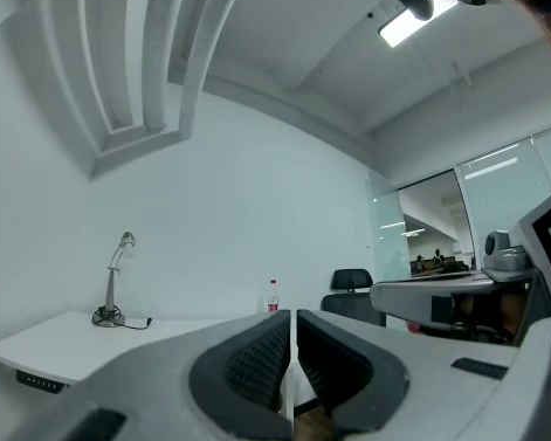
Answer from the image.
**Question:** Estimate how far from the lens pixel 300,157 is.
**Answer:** 157.0 cm

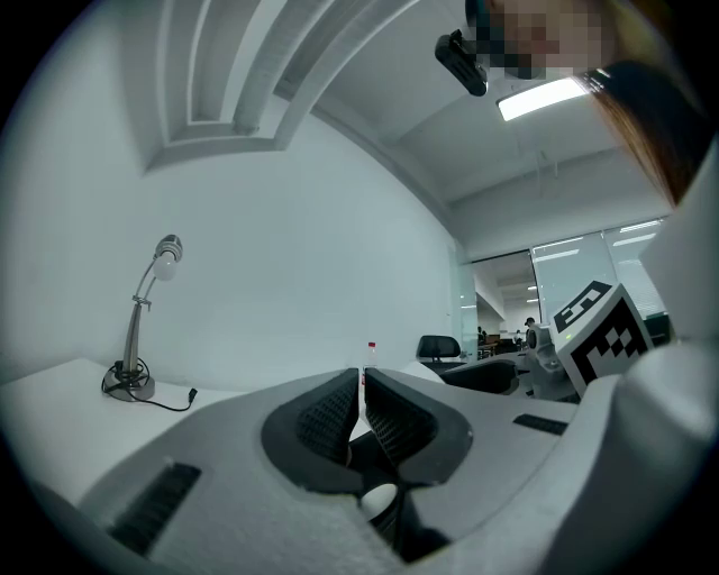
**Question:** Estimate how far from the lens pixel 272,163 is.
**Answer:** 67.4 cm

